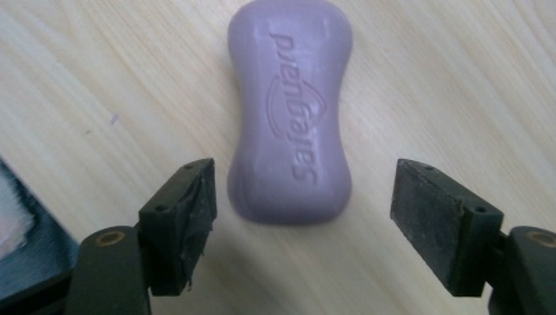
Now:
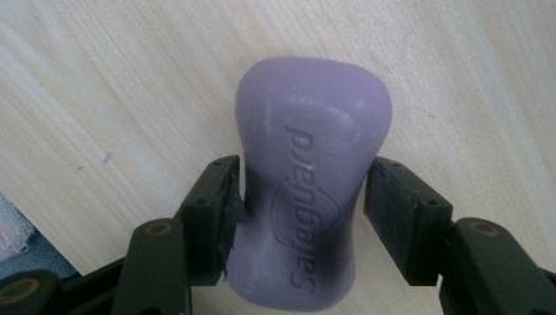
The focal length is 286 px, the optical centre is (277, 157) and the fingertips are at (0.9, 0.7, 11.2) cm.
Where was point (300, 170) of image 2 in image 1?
[286, 68]
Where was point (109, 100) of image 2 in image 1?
[118, 67]
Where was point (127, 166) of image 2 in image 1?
[133, 124]
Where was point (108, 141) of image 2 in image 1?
[115, 103]
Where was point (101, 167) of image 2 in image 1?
[108, 128]
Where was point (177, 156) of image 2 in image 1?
[179, 110]
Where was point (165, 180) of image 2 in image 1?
[168, 134]
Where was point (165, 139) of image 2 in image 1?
[168, 95]
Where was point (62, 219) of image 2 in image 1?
[66, 187]
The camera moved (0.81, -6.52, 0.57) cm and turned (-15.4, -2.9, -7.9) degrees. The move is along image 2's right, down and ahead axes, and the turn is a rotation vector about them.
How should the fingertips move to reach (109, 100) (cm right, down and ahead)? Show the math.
Same point in image 1: (118, 67)
Lens distortion: small
Without the rotation = (118, 67) rotated by (15.4, 2.9, 7.9) degrees = (136, -48)
Parallax in y = -48 - 100 = -148 px
Pixels from centre = -48 - 157 = -205 px
Depth = (focal length * move down - pixels from centre * move ahead) / parallax = (286 * (-6.52) - (-205) * 0.57) / (-148) = (-1864.72 - (-116.85)) / (-148) = -1747.87 / (-148) = 11.8 cm
Right of the camera = (x - centre x) * depth / focal length = (109 - 277) * 11.8 / 286 = -6.9 cm
Down from the camera = (y - centre y) * depth / focal length = (100 - 157) * 11.8 / 286 = -2.4 cm
From the fingertips = (right, down, depth) - fingertips = (-6.9, -2.4, 11.8) - (0.9, 0.7, 11.2) = (-7.8, -3.1, 0.6) cm
Between the fingers? no
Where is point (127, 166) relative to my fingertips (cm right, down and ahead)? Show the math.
Same point in image 1: (133, 124)
Lens distortion: small
Without the rotation = (133, 124) rotated by (15.4, 2.9, 7.9) degrees = (152, 23)
Parallax in y = 23 - 166 = -143 px
Pixels from centre = 23 - 157 = -134 px
Depth = (focal length * move down - pixels from centre * move ahead) / parallax = (286 * (-6.52) - (-134) * 0.57) / (-143) = (-1864.72 - (-76.38)) / (-143) = -1788.34 / (-143) = 12.5 cm
Right of the camera = (x - centre x) * depth / focal length = (127 - 277) * 12.5 / 286 = -6.6 cm
Down from the camera = (y - centre y) * depth / focal length = (166 - 157) * 12.5 / 286 = 0.4 cm
From the fingertips = (right, down, depth) - fingertips = (-6.6, 0.4, 12.5) - (0.9, 0.7, 11.2) = (-7.5, -0.3, 1.3) cm
Between the fingers? no
